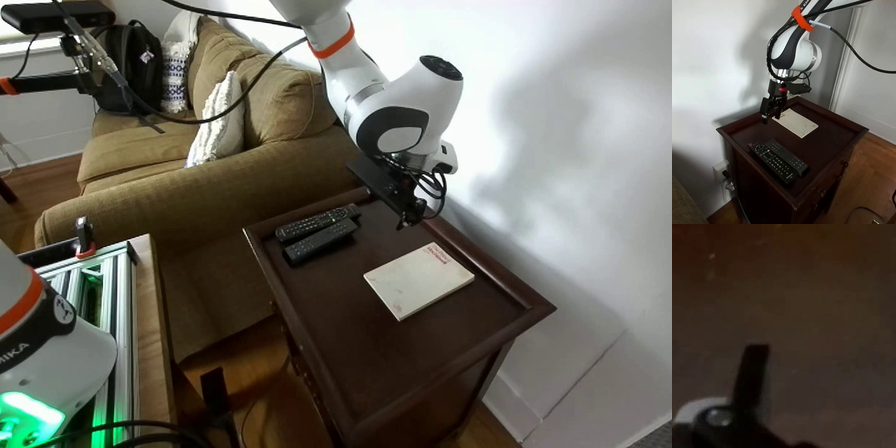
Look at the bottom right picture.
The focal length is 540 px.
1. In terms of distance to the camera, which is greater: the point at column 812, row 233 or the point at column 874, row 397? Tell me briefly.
The more distant is the point at column 874, row 397.
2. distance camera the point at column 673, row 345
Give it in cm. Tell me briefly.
The depth is 21 cm.
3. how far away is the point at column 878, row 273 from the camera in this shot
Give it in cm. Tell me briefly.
22 cm.
